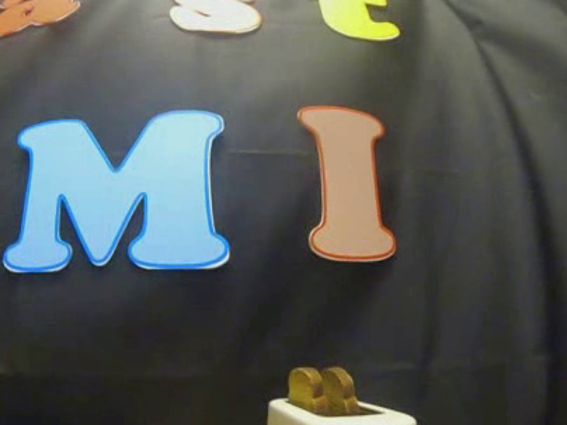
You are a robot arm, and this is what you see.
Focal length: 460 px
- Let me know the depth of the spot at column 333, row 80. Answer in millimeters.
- Around 859 mm
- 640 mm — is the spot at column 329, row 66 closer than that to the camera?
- No
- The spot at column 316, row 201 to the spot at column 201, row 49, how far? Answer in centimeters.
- Around 42.3 cm
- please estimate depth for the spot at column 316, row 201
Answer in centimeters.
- Around 73.2 cm
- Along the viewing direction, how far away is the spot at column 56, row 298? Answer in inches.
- Around 23.2 in
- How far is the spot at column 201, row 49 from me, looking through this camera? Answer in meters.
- Around 0.850 m
